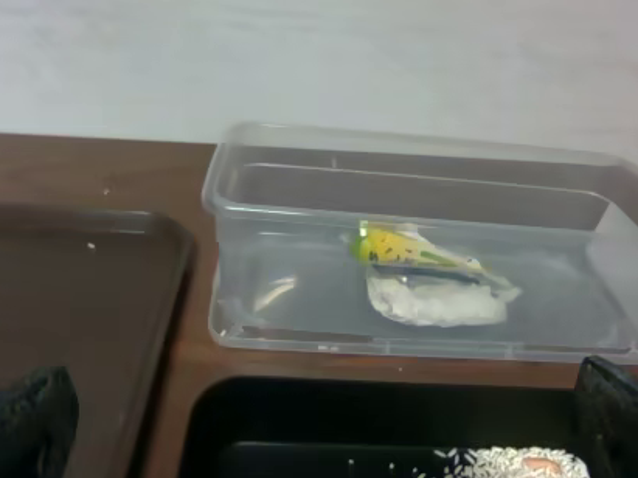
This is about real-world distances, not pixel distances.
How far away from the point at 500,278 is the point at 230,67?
0.377 m

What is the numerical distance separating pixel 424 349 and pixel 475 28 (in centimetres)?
38.3

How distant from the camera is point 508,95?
1.934 feet

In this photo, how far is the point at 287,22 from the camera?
0.533 meters

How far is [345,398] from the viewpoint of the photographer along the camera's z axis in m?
0.265

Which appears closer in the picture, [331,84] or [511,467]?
[511,467]

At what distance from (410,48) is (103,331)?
43.0 cm

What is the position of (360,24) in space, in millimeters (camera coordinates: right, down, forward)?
(46, -233, 538)

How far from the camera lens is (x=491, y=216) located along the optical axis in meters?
0.423

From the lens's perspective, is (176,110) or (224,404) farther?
(176,110)

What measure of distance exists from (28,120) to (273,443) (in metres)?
0.503

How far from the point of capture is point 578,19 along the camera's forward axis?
547mm

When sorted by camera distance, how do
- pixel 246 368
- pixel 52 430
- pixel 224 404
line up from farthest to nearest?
pixel 246 368, pixel 224 404, pixel 52 430

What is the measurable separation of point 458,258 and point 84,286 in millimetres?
264

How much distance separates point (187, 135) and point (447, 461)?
0.462 meters

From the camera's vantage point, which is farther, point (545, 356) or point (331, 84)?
point (331, 84)

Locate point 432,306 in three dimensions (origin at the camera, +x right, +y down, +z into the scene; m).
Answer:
(0.078, 0.046, 0.350)

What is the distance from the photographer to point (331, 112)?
1.931ft

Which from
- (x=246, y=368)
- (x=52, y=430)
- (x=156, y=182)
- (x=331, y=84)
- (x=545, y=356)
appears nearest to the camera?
(x=52, y=430)

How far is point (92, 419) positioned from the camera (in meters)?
0.274

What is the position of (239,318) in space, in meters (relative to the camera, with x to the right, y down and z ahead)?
(-0.054, 0.054, 0.343)

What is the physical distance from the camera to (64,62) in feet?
1.788

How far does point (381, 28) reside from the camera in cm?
54.1
